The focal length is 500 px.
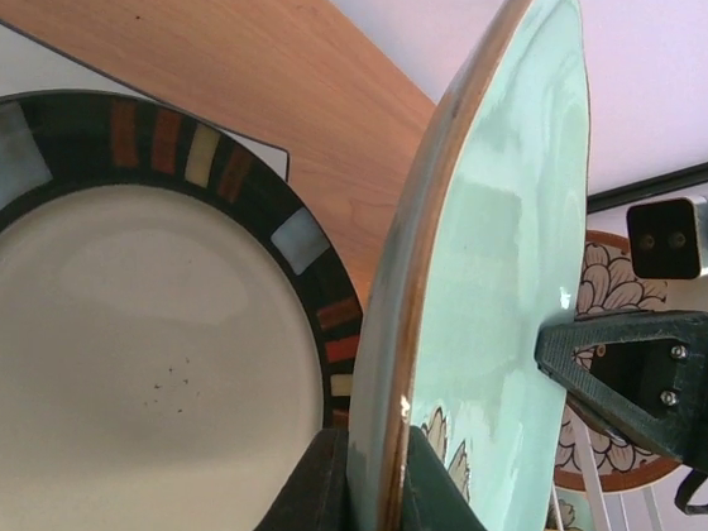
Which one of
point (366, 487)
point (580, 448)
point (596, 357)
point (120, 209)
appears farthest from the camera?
point (580, 448)

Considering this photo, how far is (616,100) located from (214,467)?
0.658 meters

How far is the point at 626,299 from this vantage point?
0.302m

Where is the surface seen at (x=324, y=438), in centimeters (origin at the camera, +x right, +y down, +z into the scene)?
(-0.5, 3.0, 8.4)

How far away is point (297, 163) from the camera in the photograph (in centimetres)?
33.1

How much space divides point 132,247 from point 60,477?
8.8 centimetres

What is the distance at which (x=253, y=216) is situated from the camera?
0.785 ft

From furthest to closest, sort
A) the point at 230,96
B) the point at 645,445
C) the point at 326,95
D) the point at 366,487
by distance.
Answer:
the point at 326,95, the point at 230,96, the point at 645,445, the point at 366,487

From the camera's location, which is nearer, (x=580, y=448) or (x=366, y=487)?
(x=366, y=487)

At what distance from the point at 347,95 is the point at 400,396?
379 millimetres

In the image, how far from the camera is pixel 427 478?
0.069 m

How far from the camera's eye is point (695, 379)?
218 millimetres

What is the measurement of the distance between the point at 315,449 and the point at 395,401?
0.019 metres

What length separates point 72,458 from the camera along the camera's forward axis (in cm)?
17.9

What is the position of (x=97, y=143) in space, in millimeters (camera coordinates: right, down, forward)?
(-92, -44, 179)

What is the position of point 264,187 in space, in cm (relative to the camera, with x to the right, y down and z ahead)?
(-4.3, -3.7, 24.0)

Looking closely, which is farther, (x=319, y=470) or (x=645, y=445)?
(x=645, y=445)

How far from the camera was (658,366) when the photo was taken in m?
0.224

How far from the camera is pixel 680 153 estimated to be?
79.2cm

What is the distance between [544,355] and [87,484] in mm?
187

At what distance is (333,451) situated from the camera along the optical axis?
7.9cm

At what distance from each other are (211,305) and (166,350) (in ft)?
0.097

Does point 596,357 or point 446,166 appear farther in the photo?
point 596,357
